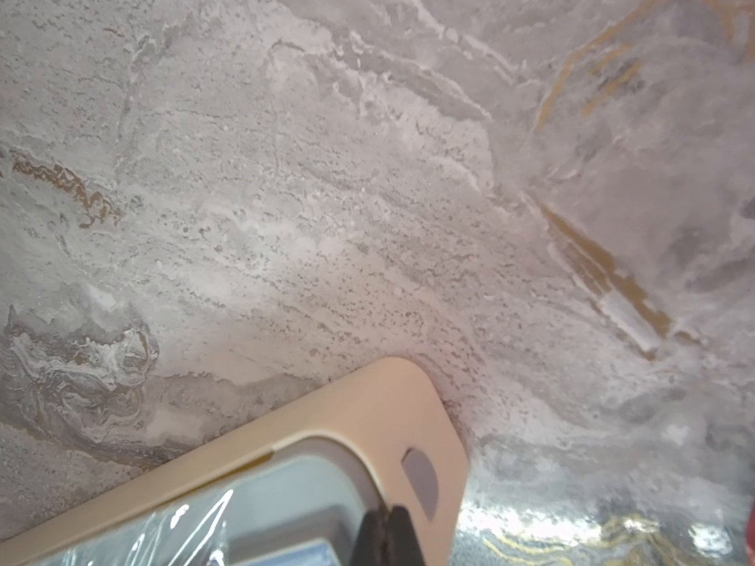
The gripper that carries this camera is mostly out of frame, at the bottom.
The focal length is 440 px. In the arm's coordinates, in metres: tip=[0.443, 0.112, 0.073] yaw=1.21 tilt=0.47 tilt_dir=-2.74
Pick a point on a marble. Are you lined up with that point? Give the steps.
Marble: pixel (595, 155)
Where the gripper would land: (413, 474)
Offset right in the image ≈ 0.043 m
Offset up in the image ≈ 0.081 m
Image right, in the arm's axes = (cos(yaw), sin(yaw)) = (cos(1.21), sin(1.21)) = (0.353, 0.936)
Image up, in the arm's axes = (-sin(yaw), cos(yaw)) = (-0.936, 0.353)
Move = offset right × image right + offset up × image up = 0.043 × (0.353, 0.936) + 0.081 × (-0.936, 0.353) = (-0.061, 0.069) m
Goal = tip + move = (0.443, 0.112) + (-0.061, 0.069) = (0.382, 0.181) m
Length of the move = √((-0.061)² + 0.069²) = 0.092 m
Lined up (within 0.02 m)? 0.092 ≥ 0.02, so no
